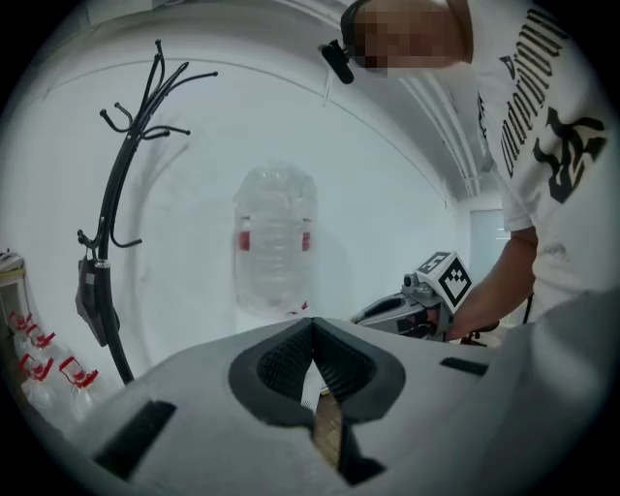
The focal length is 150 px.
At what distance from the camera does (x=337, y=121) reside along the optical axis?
0.783 meters

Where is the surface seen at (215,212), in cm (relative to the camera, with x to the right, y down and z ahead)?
(-40.7, -14.8, 54.4)

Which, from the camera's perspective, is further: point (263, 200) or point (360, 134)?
point (360, 134)

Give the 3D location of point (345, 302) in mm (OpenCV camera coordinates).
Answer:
(215, 358, 903)

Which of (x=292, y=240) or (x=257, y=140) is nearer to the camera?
(x=292, y=240)

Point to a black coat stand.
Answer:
(109,208)

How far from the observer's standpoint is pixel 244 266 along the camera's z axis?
1.362 ft

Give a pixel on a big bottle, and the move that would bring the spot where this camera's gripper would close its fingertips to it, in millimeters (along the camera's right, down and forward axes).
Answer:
(275, 242), offset (-115, -68, 309)

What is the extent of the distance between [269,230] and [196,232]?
1.227 ft

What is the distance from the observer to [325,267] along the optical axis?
0.813 m

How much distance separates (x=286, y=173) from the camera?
404mm

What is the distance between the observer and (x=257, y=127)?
1.903ft

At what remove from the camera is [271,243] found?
1.364 ft

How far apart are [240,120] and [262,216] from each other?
1.930ft

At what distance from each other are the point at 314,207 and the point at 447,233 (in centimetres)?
254.8

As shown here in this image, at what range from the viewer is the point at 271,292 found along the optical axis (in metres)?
0.449

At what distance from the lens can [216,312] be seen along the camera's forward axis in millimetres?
563

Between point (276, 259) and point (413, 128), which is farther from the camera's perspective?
point (413, 128)

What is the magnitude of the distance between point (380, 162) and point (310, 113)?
625 mm
